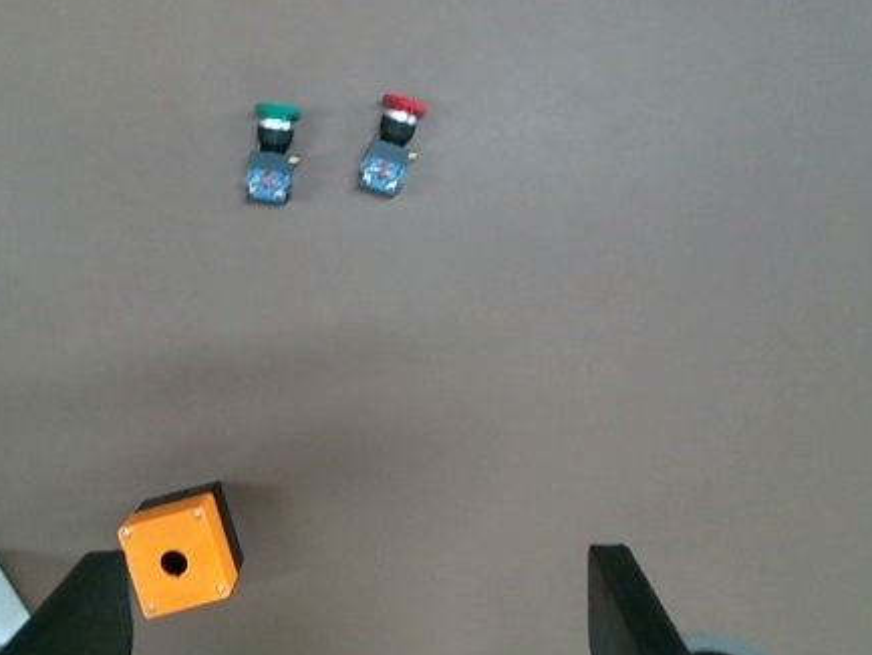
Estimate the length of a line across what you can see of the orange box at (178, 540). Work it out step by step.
True size ≈ 9.2 cm
Edge pixels: (166, 496), (197, 605)
Size in pixels = √((197 − 166)² + (605 − 496)²) = 113 px
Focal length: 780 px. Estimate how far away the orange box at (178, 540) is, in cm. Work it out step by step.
Distance from the camera = focal length × true size / size in pixels = 780 × 9.2 / 113 = 63.5 cm
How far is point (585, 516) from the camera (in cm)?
69.4
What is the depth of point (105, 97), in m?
0.653
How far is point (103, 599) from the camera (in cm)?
14.5
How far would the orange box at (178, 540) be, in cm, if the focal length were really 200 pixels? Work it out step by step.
Distance from the camera = focal length × true size / size in pixels = 200 × 9.2 / 113 = 16.3 cm
